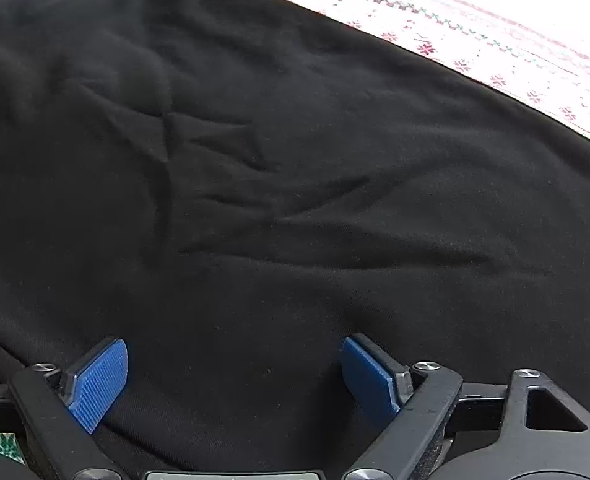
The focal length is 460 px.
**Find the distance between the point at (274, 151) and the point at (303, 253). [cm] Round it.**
Straight line: 6 cm.

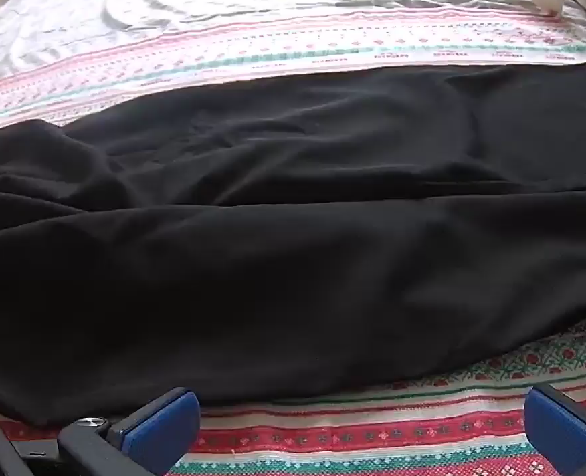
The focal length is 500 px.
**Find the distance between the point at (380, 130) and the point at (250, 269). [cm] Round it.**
Straight line: 18 cm.

